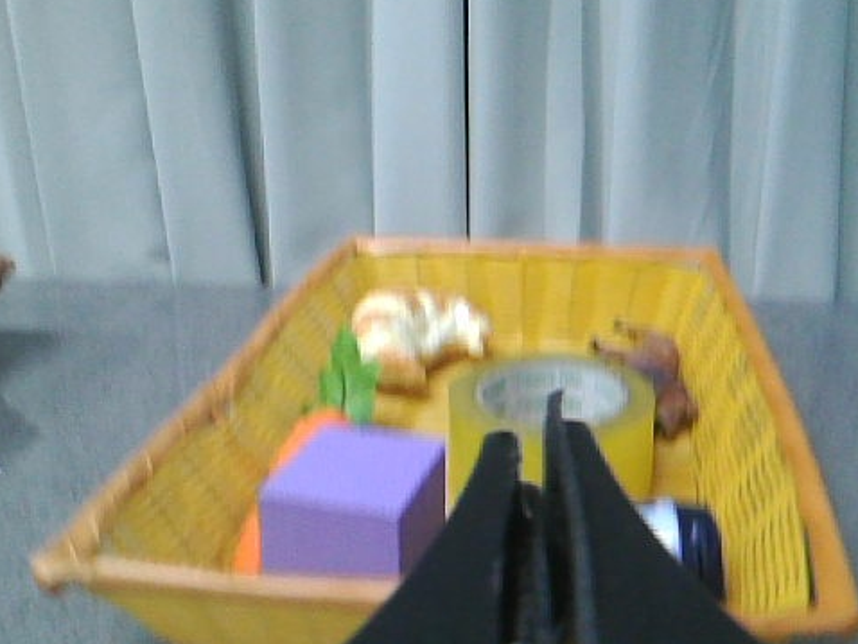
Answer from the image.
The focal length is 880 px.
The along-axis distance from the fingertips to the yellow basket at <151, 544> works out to 7.8 in.
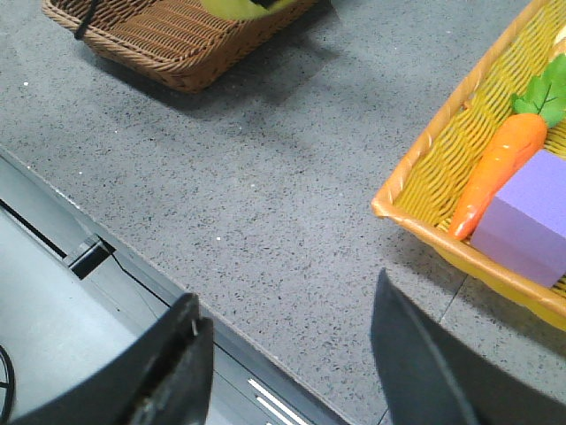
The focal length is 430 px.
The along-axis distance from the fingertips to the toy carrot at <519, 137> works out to 9.9 in.
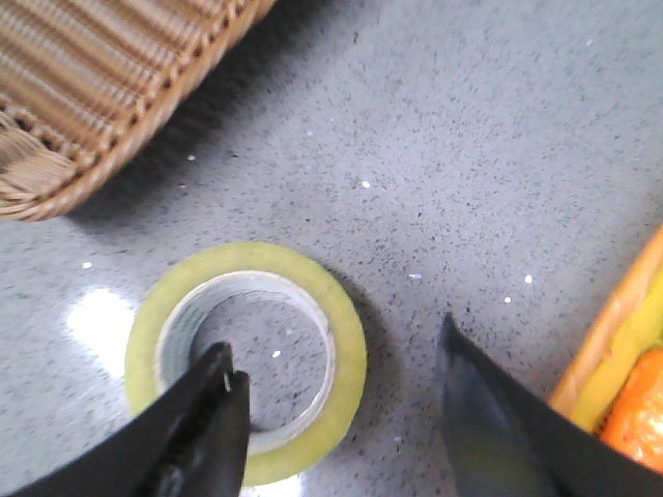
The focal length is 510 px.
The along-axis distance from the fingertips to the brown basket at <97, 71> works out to 8.5 in.
